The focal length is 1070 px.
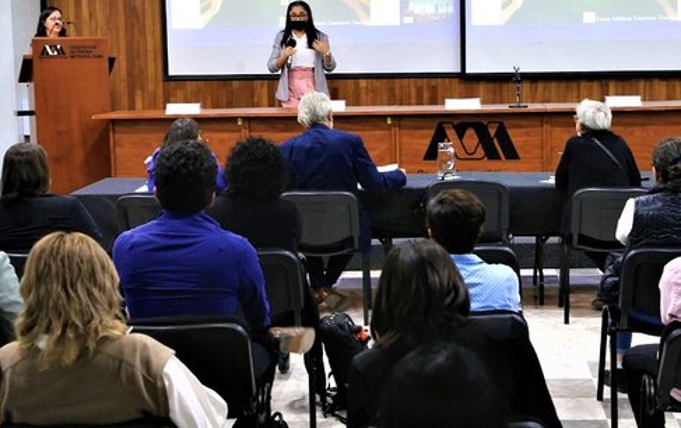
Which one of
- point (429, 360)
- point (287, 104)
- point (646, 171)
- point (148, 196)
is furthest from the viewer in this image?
point (287, 104)

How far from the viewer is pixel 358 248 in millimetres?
5550

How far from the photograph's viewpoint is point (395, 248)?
87.8 inches

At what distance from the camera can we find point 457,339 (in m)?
2.33

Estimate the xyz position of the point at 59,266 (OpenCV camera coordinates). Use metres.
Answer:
(-0.62, 0.12, 2.43)

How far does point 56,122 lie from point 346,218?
3721 millimetres

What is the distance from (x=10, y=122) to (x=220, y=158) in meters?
2.41

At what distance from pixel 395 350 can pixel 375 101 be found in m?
7.97

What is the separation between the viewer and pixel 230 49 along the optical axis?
10.1 meters

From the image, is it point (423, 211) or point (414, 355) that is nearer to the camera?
point (414, 355)

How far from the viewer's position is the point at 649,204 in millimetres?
4139

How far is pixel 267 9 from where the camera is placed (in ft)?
32.7

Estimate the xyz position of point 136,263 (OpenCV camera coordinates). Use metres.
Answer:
(-0.60, 0.15, 3.22)

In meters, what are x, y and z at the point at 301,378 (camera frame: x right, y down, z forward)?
(-0.18, 0.74, 4.90)

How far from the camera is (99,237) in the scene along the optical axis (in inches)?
172

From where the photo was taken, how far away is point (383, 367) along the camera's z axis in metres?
2.24

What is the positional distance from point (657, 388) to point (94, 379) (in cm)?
160

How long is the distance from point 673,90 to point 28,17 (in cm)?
594

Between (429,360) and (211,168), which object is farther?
(211,168)

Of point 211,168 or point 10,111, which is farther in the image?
point 10,111

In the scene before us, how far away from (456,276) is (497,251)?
144 centimetres

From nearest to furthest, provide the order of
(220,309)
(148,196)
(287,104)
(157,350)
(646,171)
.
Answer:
(157,350)
(220,309)
(148,196)
(646,171)
(287,104)

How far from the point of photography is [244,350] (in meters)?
2.94
